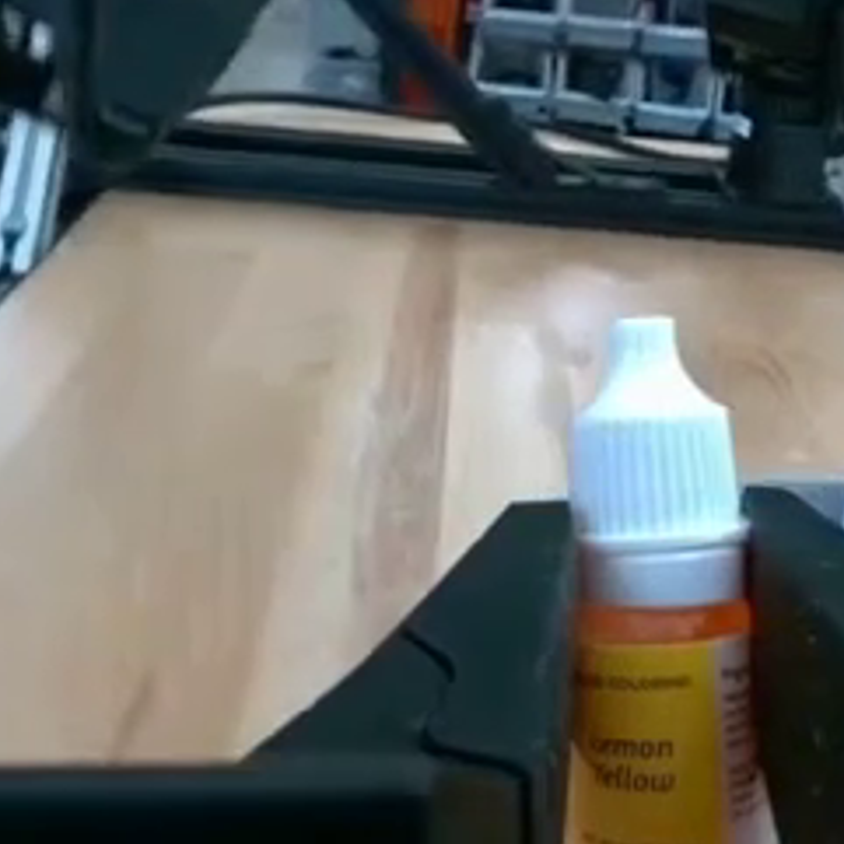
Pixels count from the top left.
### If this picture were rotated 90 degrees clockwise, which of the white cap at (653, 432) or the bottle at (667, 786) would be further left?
the bottle

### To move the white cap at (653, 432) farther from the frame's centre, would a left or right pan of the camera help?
left

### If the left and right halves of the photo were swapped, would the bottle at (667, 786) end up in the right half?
no

